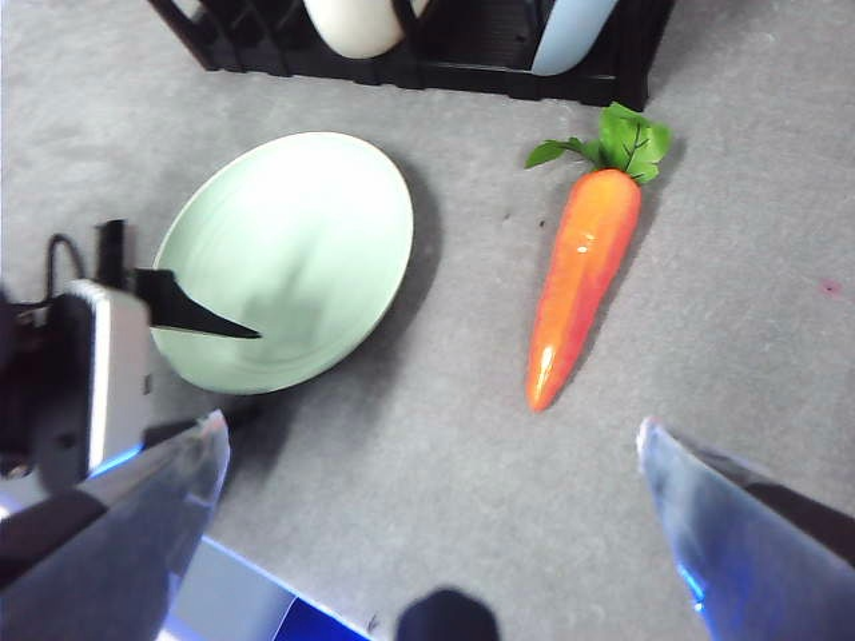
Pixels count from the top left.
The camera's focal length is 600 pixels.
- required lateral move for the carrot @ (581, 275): Right
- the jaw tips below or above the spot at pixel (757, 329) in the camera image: Below
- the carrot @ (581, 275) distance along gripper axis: 7.9 inches
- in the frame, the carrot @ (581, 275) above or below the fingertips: Above
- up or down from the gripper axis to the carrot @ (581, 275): Down
